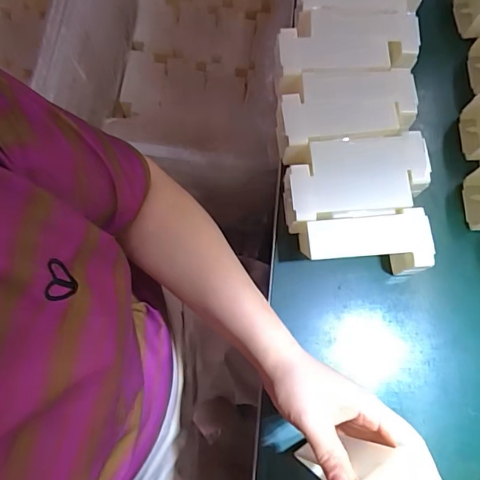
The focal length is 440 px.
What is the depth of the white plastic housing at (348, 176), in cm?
41.6
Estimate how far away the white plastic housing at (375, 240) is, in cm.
40.5
